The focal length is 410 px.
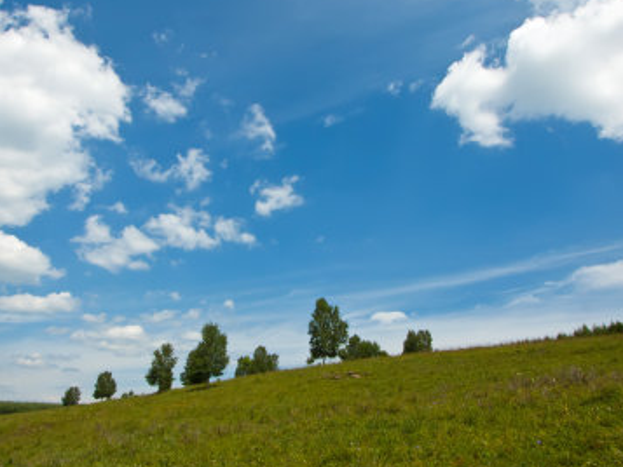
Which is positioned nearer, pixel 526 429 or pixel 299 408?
pixel 526 429

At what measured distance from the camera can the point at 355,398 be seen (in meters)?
26.2

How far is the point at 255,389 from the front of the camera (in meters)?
38.0

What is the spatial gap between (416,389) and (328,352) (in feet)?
141

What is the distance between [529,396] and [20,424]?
41.8 metres

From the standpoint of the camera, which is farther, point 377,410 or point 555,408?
point 377,410

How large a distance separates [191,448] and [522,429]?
12281 millimetres

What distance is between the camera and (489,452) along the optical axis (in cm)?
1150

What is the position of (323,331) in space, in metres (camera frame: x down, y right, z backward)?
(16.56, 1.43, -68.42)

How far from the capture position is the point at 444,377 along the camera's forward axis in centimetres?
3071

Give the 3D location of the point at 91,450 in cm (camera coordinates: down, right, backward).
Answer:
(1028, -1045, -1878)

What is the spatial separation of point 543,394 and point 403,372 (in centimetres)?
2084

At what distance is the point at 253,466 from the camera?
1365 cm

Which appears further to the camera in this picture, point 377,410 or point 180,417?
point 180,417

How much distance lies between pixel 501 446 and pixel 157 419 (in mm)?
23625

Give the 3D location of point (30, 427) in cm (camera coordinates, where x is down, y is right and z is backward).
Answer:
(1642, -2368, -3297)

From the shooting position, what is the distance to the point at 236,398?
33517 millimetres

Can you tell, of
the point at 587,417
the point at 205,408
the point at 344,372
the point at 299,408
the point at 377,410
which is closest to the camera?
the point at 587,417

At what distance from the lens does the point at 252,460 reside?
14.2 m

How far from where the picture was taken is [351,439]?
14390 mm

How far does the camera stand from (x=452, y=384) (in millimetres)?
25838

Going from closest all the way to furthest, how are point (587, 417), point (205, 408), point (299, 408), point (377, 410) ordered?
point (587, 417), point (377, 410), point (299, 408), point (205, 408)

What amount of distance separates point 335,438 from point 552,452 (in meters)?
6.83
